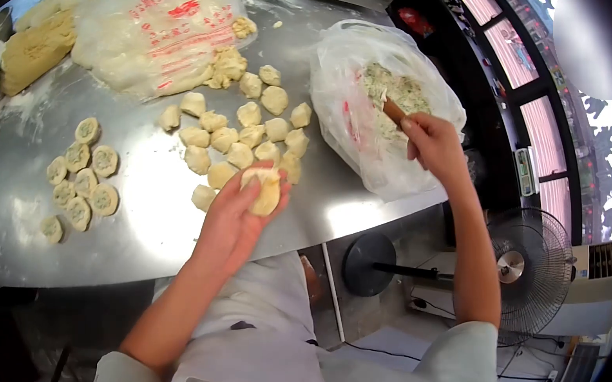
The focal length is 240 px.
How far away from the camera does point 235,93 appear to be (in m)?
0.458

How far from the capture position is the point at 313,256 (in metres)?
1.372

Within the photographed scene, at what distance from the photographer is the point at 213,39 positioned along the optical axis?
15.40 inches

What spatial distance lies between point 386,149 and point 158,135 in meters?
0.419

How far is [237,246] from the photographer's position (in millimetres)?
290

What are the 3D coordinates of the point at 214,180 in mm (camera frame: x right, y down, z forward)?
(-163, -19, 410)

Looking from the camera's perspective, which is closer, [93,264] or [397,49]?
[93,264]

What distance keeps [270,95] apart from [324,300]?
126.8 cm

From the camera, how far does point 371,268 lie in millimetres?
1491

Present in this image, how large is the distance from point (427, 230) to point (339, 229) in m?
1.509

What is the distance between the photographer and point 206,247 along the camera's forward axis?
0.861 ft

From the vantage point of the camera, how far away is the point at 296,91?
0.533 m

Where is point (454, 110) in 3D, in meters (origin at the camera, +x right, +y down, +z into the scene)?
(0.354, -0.183, 0.464)

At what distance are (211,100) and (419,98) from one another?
1.557 ft

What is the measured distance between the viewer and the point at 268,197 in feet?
1.051

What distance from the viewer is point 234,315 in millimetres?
382

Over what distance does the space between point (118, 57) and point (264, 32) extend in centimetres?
35.3

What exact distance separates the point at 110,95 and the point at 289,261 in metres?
0.542

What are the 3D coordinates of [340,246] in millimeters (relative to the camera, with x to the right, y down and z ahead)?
(223, 353, 1516)

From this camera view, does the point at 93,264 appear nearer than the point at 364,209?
Yes
